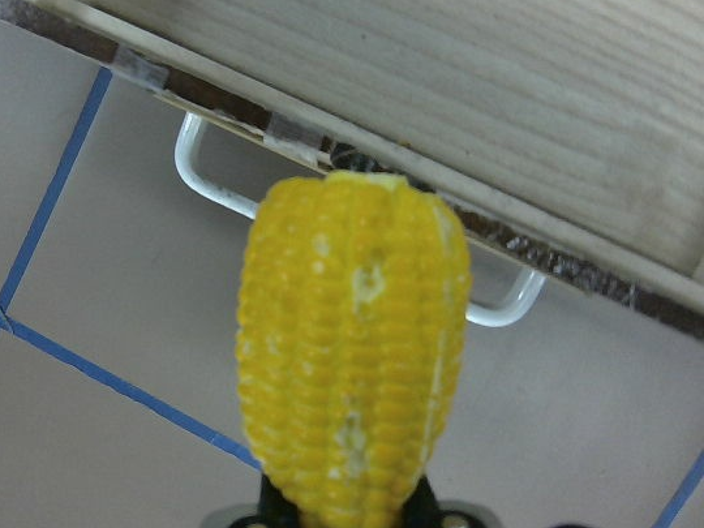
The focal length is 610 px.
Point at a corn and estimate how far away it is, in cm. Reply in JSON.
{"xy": [355, 287], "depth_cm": 11.4}
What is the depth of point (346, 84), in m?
0.274
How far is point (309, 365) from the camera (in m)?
0.117
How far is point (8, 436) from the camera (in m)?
0.441
